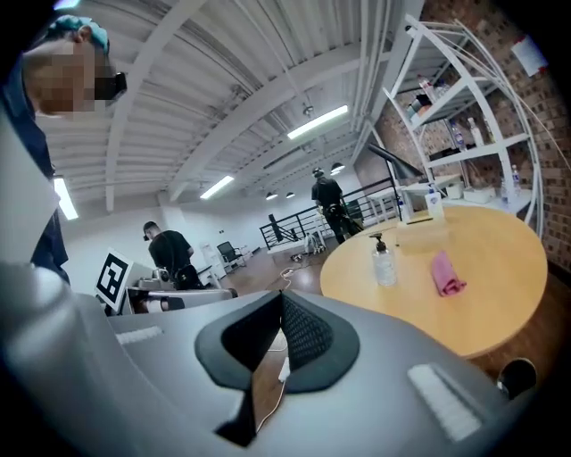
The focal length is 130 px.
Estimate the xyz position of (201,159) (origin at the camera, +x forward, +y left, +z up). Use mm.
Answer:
(2371, 1723, 1365)

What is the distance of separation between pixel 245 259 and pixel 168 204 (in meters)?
3.191

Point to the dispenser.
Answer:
[383, 263]

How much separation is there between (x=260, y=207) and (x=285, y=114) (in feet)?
12.044

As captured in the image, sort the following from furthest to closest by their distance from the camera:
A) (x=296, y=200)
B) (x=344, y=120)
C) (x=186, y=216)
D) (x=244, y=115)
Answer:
(x=296, y=200)
(x=186, y=216)
(x=344, y=120)
(x=244, y=115)

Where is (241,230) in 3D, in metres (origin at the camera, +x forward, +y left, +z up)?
(5.309, 1.754, -0.209)

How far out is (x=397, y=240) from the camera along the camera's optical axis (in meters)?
0.498

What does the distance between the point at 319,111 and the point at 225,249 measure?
4789mm

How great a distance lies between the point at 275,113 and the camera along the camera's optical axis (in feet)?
7.109

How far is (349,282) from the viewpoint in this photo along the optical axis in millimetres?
470

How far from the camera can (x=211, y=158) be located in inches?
93.71

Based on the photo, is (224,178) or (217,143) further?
(224,178)

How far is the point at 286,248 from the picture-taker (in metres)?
4.084

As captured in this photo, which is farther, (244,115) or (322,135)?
(322,135)

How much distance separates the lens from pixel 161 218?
3.014m

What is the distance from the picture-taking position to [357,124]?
2.895 m

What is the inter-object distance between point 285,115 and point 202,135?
166.2 centimetres

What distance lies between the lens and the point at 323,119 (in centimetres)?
197.2
